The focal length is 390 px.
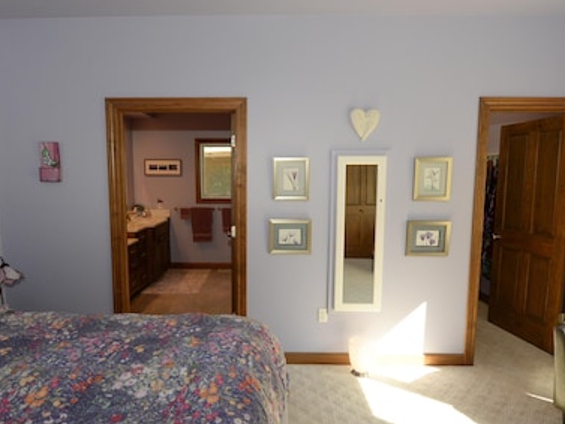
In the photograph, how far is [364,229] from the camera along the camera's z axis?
10.6 feet

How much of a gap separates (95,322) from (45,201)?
61.6 inches

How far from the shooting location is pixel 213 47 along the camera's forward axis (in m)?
3.05

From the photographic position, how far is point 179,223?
6.19m

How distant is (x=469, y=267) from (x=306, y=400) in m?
1.69

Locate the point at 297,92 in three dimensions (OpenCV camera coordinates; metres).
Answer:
(0.11, -0.93, 3.09)

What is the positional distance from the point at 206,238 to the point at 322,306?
10.7 ft

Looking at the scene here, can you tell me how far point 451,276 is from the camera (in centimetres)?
327

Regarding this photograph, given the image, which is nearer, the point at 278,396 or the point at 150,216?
the point at 278,396

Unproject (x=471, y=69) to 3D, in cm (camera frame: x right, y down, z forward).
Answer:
(143, -109, 312)

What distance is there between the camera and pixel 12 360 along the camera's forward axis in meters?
1.62

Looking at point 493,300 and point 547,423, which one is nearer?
point 547,423

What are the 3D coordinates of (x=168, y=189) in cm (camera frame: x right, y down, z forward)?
(-181, -35, 613)

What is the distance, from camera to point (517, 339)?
381 centimetres

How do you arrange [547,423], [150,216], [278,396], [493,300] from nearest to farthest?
[278,396]
[547,423]
[493,300]
[150,216]

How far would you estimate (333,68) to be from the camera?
122 inches

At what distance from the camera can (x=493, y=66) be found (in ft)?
10.3

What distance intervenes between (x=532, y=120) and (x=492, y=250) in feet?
4.50

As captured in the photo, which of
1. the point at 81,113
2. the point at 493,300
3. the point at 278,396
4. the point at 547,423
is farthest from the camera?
the point at 493,300

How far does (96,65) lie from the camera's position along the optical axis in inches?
119

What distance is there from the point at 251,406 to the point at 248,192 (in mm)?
1923

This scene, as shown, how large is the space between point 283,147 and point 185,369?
77.3 inches

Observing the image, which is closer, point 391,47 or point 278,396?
point 278,396
